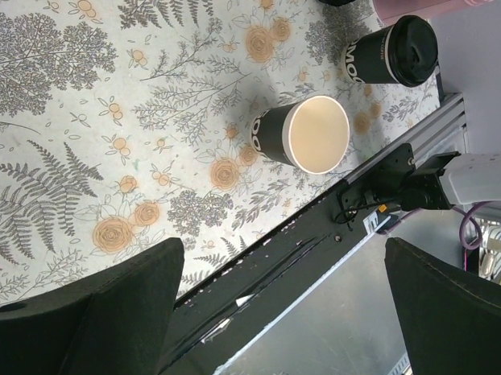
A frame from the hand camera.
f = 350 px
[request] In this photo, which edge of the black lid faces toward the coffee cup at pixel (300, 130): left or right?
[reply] left
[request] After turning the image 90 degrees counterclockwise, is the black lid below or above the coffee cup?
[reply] above
